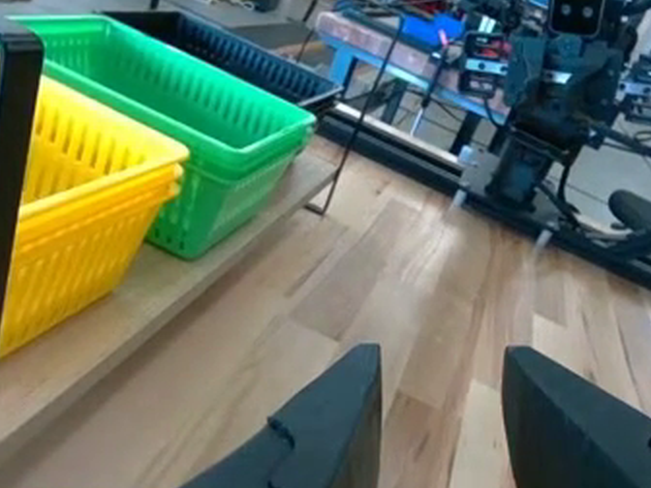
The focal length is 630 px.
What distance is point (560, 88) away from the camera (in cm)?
63.5

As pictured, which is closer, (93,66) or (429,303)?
(93,66)

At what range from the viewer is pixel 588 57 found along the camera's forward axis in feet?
1.98

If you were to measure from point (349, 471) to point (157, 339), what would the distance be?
0.30m

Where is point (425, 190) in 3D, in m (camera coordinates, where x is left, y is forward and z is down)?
(-0.119, 0.729, -0.062)

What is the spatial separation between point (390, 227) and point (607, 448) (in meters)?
0.53

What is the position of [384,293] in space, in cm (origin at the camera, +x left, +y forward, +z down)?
(-4.7, 47.8, 3.8)

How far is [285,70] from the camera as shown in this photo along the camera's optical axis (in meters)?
0.52

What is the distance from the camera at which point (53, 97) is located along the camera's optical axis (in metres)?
0.28

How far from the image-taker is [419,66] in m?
1.79

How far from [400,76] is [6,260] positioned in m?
1.76

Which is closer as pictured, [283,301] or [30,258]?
[30,258]

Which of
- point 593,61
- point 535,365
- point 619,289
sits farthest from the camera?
point 619,289

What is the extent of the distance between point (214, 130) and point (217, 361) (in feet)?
0.49

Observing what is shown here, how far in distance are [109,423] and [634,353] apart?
1.460 ft

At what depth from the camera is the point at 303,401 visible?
0.08 meters

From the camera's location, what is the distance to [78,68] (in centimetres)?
40.6

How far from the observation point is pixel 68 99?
27.9cm

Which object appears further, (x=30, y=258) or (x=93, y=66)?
(x=93, y=66)

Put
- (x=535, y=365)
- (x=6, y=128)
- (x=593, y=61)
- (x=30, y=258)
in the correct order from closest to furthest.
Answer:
1. (x=535, y=365)
2. (x=6, y=128)
3. (x=30, y=258)
4. (x=593, y=61)

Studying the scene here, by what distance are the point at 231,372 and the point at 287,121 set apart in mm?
155

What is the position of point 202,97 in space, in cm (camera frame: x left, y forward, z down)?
(7.5, 40.7, -9.1)

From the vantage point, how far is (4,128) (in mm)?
145
